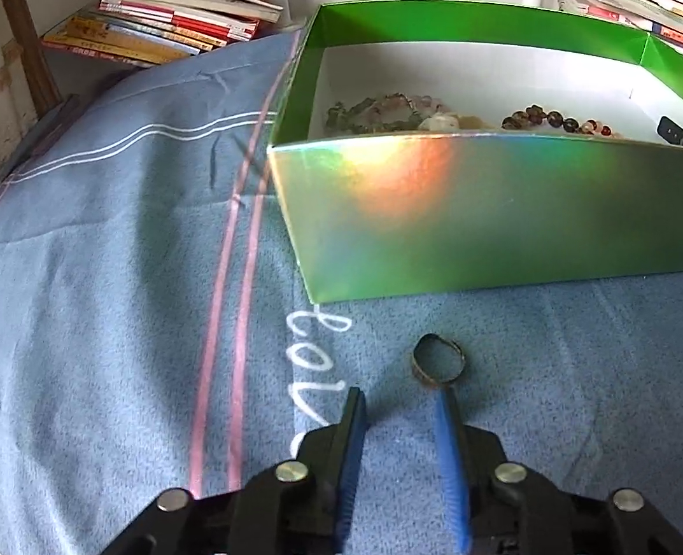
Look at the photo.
Would you say the spot at pixel (68,243) or the spot at pixel (608,321) is farther from the camera?
=> spot at pixel (68,243)
Depth estimate for the spot at pixel (681,438), please. (in cm) Leave out the unit.
=> 9.6
Find the distance between the spot at pixel (678,441) and the camera. (in cm) Leave out the unit.
=> 9.6
Tell me how far into the scene the spot at pixel (105,82) sits, measured from the camera. (in cm) Leave out the unit.
=> 42.1
how far away is the spot at pixel (149,424) from the camera in this shot
(in cm) Leave out the unit.
=> 13.2
In this image, is the spot at pixel (257,243) over 10 centimetres away from the camera? Reply YES or NO.
=> YES
